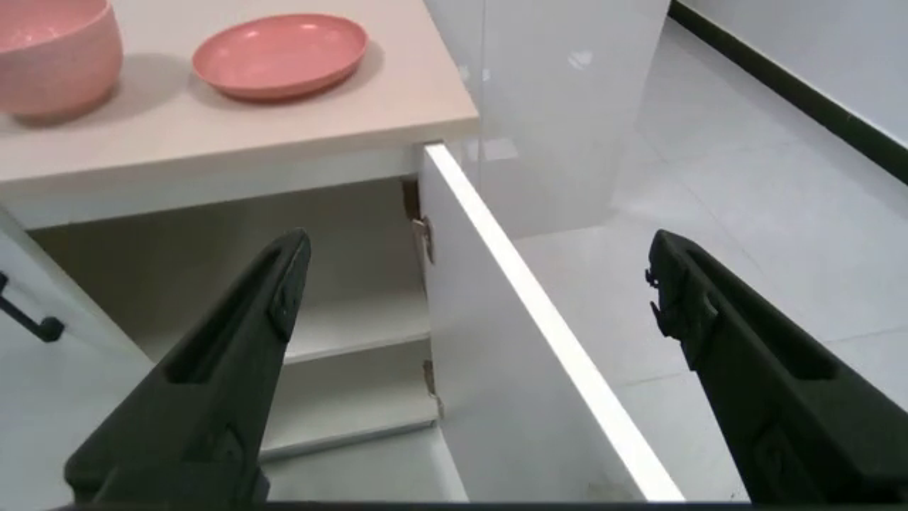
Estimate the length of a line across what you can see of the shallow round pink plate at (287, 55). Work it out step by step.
Actual size ≈ 16.0 cm
Edge pixels: (198, 74), (366, 40)
Apparent size = sqrt((366 - 198)^2 + (74 - 40)^2) = 171 px
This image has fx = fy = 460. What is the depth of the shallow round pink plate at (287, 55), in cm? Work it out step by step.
Distance = focal length * actual size / apparent size = 460 * 16.0 / 171 = 43.0 cm
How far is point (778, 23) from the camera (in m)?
1.645
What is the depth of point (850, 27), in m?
1.425
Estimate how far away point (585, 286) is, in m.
1.216
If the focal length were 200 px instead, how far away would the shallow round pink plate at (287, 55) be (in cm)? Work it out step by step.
Distance = focal length * actual size / apparent size = 200 * 16.0 / 171 = 18.7 cm
